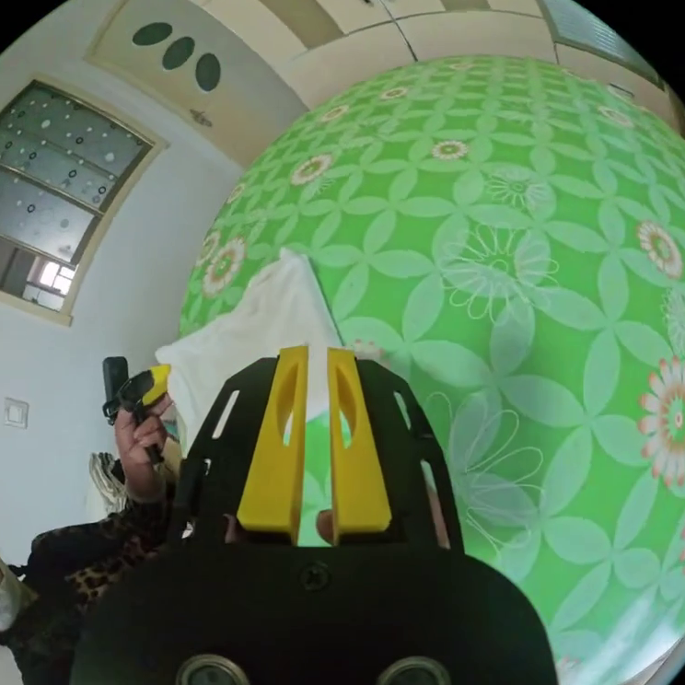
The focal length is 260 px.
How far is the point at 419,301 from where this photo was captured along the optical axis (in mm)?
207

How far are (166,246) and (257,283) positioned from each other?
4.997 ft

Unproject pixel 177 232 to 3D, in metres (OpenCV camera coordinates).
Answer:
(-1.026, -0.746, 1.388)

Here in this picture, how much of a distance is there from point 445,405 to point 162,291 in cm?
170.5

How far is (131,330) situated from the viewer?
1.220 metres

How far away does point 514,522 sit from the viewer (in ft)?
0.390

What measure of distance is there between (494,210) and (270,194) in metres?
0.353

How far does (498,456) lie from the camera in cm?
14.1

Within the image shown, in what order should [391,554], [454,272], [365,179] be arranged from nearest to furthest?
[391,554]
[454,272]
[365,179]

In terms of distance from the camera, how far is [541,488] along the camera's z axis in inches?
4.69

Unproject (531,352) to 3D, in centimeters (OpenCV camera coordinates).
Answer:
(13.0, 0.2, 15.3)

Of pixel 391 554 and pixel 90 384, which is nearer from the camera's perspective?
pixel 391 554

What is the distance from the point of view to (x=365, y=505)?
2.29 inches

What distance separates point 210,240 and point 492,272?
1.625 feet

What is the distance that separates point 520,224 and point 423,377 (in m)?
0.160

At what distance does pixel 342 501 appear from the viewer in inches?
2.32

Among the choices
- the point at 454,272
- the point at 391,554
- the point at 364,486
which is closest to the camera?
the point at 391,554

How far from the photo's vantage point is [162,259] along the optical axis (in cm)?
133.4

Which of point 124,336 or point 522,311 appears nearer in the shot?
point 522,311

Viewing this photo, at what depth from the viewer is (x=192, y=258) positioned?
1.479 metres

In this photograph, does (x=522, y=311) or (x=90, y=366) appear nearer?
(x=522, y=311)

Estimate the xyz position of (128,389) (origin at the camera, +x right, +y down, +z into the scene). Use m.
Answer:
(-0.295, 0.054, 0.276)

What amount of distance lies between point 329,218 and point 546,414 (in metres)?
0.291
